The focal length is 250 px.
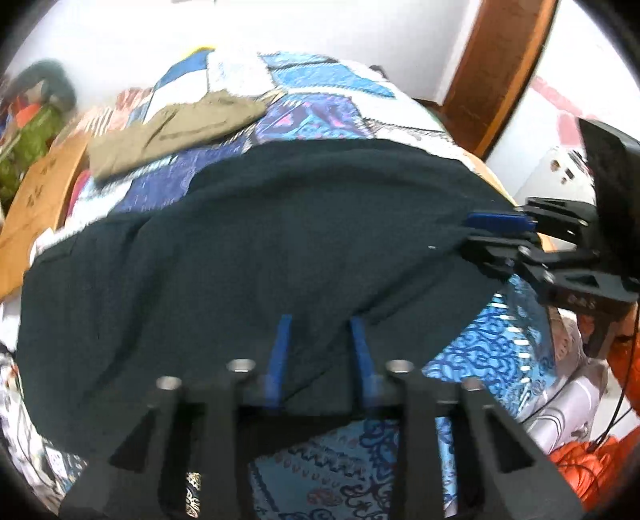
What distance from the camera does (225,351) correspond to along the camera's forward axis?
0.109m

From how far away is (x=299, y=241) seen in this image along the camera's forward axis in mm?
146

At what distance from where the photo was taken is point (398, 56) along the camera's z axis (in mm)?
1408

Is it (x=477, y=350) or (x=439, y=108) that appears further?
(x=439, y=108)

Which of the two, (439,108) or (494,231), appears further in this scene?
(439,108)

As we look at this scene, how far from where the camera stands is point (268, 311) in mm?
122

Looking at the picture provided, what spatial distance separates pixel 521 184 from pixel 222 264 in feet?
5.226

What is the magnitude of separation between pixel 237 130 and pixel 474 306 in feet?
1.345

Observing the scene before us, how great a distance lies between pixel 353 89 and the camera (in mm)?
435

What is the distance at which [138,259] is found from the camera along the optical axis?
134 millimetres

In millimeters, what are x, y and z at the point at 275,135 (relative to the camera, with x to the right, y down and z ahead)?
(-61, -163, 295)

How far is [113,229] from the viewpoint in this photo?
153 mm

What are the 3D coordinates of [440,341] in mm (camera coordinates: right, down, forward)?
(63, 44, 114)

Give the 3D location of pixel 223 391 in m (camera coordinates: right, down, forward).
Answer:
(-0.029, 0.040, 0.061)

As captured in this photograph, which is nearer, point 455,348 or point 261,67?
point 455,348

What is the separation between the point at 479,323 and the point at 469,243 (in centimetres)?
5.5

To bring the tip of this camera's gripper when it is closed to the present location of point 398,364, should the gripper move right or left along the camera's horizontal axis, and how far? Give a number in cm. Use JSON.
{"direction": "right", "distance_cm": 2.7}

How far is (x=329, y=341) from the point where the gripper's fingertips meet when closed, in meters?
0.022

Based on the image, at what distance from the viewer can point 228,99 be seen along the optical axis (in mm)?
381

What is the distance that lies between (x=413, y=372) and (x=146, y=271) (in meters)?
0.156

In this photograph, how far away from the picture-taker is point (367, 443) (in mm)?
88

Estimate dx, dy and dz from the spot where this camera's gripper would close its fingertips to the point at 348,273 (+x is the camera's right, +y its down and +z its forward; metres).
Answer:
(0.015, -0.027, 0.001)

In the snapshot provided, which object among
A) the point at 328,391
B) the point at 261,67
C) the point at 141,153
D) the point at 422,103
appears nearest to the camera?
the point at 328,391

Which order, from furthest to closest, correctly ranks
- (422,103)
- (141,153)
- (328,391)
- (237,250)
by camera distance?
(422,103) → (141,153) → (237,250) → (328,391)

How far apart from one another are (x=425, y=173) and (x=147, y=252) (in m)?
0.235

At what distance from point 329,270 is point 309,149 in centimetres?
14.0

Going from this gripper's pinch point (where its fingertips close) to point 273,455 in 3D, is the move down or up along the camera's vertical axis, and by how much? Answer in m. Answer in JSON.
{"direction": "down", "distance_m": 0.060}
